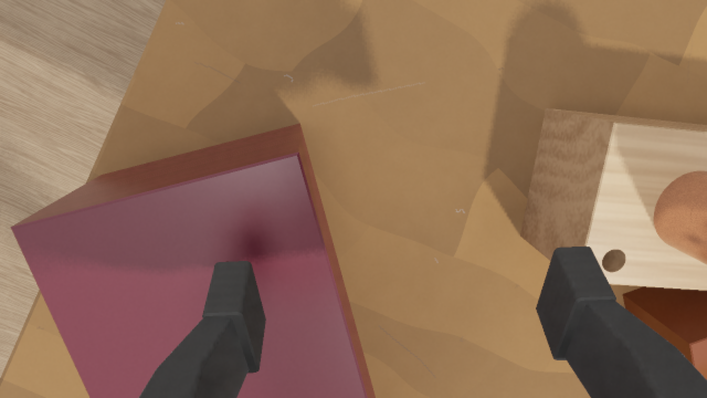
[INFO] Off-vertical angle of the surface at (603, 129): 0°
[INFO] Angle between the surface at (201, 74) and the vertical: 90°
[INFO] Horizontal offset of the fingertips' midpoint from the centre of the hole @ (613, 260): 9.3 centimeters
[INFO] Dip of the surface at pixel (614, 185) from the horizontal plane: 0°
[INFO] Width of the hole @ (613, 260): 1.0 centimeters
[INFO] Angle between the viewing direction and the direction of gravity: 16°
